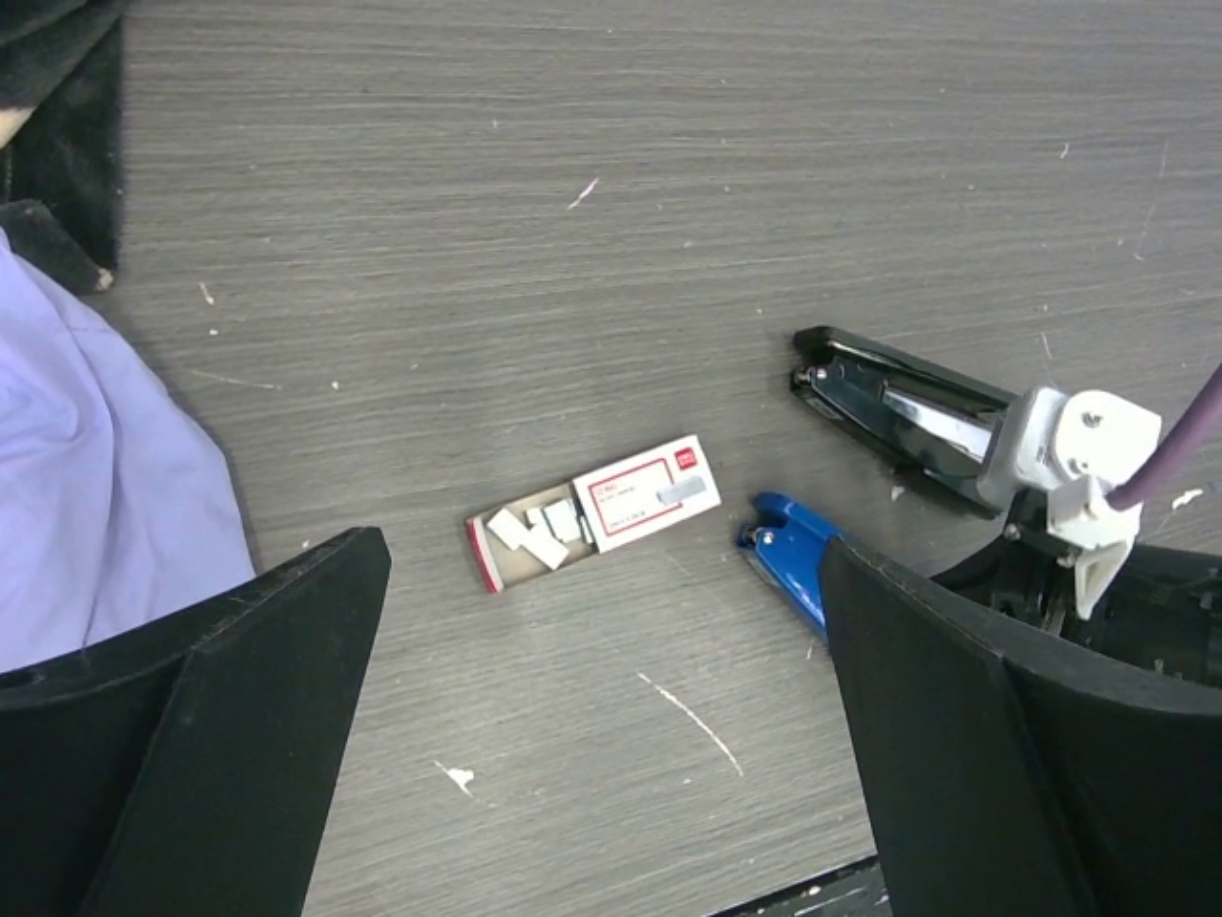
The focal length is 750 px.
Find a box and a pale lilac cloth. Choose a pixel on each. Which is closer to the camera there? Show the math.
Box: pixel (655, 488), depth ≈ 37.2 cm
Pale lilac cloth: pixel (121, 524), depth ≈ 29.6 cm
Comparison: 29.6 < 37.2
Closer: pale lilac cloth
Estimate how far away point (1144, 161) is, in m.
0.520
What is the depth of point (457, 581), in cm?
35.1
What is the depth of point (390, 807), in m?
0.333
